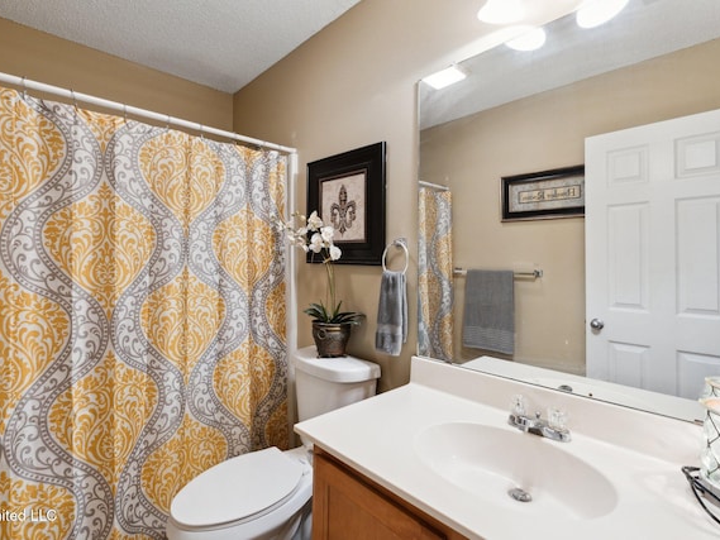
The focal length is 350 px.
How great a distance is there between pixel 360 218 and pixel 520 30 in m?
0.84

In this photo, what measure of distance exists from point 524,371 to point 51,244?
5.44ft

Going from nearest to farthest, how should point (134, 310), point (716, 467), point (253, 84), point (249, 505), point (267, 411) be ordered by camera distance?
point (716, 467)
point (249, 505)
point (134, 310)
point (267, 411)
point (253, 84)

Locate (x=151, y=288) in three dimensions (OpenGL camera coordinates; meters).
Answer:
(-0.86, -0.08, -1.41)

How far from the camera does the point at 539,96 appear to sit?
3.43 feet

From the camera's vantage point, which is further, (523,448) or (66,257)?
(66,257)

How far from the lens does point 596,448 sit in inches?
34.4

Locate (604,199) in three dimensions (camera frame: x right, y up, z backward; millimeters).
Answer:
(634, 184, -924)

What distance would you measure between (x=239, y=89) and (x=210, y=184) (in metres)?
1.17

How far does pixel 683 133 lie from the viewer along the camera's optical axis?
82cm

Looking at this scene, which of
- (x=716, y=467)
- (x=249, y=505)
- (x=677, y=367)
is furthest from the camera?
(x=249, y=505)

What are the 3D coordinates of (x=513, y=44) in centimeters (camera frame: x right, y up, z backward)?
(47, 70, -109)

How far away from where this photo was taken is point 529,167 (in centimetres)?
106

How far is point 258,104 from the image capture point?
2176mm

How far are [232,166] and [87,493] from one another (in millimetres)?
1442

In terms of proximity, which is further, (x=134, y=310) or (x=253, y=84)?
(x=253, y=84)

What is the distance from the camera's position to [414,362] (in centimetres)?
131

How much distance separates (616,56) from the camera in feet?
3.02

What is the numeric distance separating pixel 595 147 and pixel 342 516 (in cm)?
114

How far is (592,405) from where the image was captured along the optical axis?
93 centimetres

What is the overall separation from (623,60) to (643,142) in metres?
0.23

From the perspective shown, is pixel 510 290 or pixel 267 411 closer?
pixel 510 290

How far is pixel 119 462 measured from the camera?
1327 millimetres
